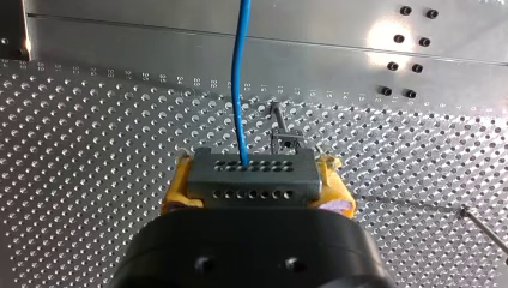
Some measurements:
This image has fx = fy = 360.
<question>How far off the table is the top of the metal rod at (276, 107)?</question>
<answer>6.4 cm</answer>
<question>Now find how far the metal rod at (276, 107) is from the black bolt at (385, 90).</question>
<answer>13.2 cm</answer>
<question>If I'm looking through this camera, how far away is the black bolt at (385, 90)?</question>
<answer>43.1 cm</answer>
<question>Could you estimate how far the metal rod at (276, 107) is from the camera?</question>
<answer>43.7 cm</answer>
